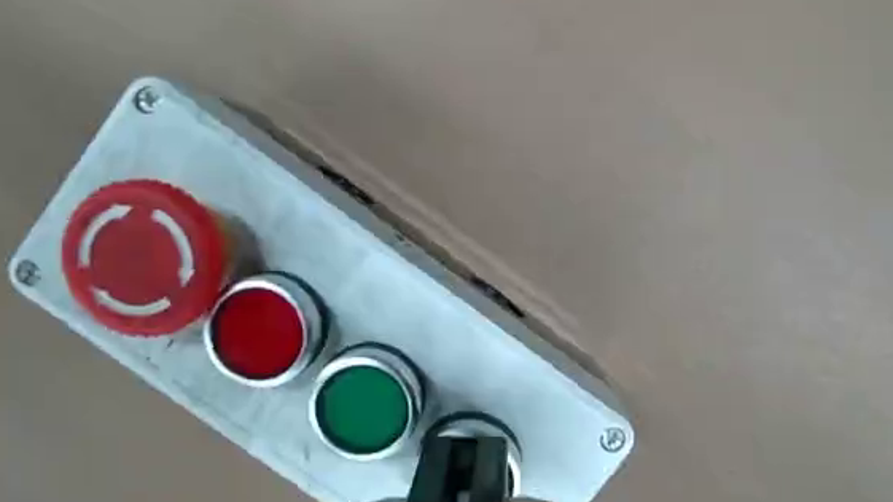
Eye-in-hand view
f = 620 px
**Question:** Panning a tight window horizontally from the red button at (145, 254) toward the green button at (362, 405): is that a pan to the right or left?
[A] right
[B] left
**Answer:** A

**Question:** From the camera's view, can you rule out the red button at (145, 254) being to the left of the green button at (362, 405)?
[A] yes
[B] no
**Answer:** B

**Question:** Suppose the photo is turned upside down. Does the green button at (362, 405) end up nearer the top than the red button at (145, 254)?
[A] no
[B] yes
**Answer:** B

